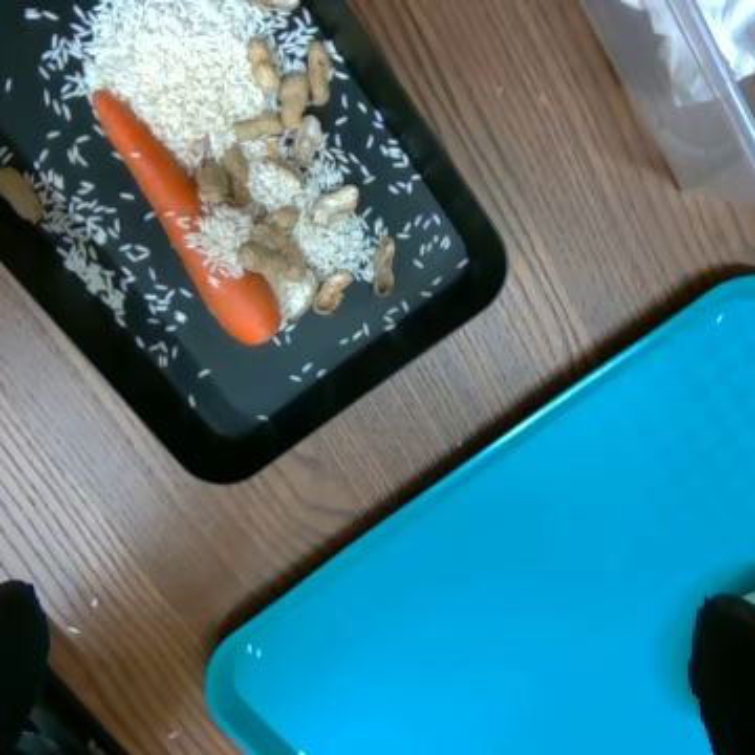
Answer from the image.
How far are the tips of the gripper jaws from the black tray near (231, 418)? Answer: Around 28.1 centimetres to the black tray near (231, 418).
What's the lateral misalignment of the teal tray near (707, 479) relative to the jaws? Answer: 19.8 centimetres to the right, approximately.
how far sideways is the carrot from the tool tip Answer: Probably 6.2 centimetres to the left.
What's the remaining forward stroke to the carrot? Answer: Approximately 23.6 centimetres.
